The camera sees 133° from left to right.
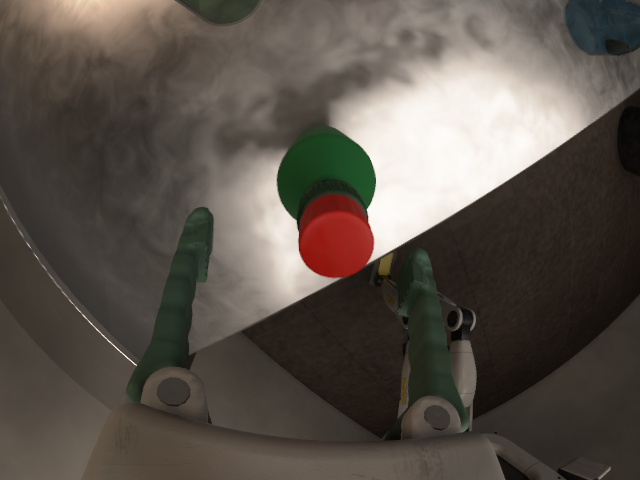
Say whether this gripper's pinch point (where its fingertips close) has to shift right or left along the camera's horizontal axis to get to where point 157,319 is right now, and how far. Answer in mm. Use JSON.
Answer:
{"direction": "left", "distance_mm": 50}

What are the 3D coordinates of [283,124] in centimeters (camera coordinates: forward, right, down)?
(28.3, -4.0, -12.7)

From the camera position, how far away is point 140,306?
0.396 m

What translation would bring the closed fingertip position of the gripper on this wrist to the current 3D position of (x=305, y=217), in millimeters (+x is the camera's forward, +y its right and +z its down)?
(-72, 1, -14)

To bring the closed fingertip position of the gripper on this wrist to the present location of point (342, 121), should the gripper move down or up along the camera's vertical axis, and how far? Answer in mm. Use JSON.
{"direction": "up", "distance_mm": 136}

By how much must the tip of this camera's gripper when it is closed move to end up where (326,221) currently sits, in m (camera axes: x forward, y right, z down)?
(-0.081, 0.009, -0.012)

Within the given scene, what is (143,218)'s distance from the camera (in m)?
0.326

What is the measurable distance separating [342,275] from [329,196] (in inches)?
1.26

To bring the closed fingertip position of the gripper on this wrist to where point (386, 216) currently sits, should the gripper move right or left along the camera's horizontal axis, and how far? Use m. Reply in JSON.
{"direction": "right", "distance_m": 0.089}

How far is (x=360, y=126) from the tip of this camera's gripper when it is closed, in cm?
17.8

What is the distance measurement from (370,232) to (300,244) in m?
0.026

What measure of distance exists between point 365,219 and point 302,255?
0.027 metres

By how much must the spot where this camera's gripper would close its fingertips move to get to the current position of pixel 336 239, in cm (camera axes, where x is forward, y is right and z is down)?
(-7.8, 1.3, -0.6)

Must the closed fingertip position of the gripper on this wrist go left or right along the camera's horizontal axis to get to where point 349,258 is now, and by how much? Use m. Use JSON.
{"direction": "right", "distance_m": 0.018}

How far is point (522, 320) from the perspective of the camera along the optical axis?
1.693m

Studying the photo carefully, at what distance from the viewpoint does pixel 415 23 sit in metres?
0.228

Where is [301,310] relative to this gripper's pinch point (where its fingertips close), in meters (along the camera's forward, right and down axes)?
(1.370, -0.100, 0.400)

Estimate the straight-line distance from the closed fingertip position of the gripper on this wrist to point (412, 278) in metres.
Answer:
0.067

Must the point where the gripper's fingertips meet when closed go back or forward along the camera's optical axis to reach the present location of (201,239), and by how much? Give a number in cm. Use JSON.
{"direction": "back", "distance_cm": 4.4}

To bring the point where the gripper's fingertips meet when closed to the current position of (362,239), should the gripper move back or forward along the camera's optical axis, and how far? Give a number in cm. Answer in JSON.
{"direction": "back", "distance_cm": 7.8}
